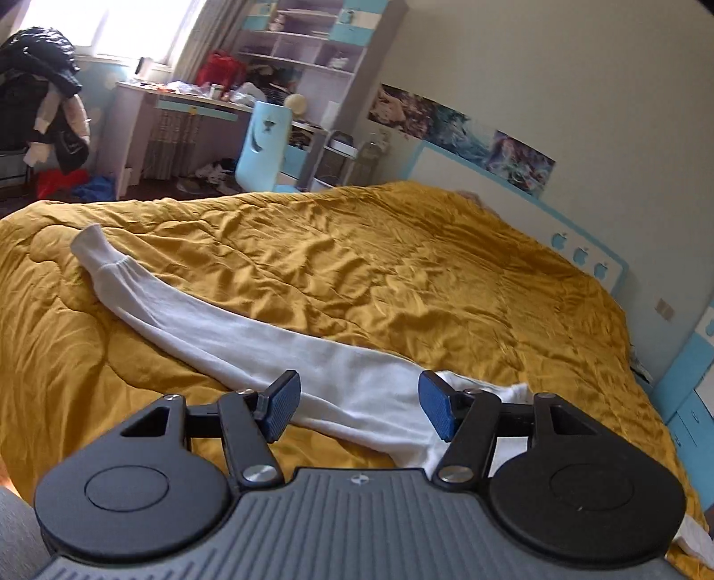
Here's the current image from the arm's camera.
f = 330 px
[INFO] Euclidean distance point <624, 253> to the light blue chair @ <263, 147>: 6.9 feet
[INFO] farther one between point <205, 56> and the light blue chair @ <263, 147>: Point <205, 56>
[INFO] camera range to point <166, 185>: 6.8 feet
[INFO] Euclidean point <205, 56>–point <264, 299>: 7.8 feet
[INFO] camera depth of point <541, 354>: 2.5 feet
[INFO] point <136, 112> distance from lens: 4.4 feet
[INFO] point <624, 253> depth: 5.2 feet
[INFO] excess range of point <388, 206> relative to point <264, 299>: 3.2 feet
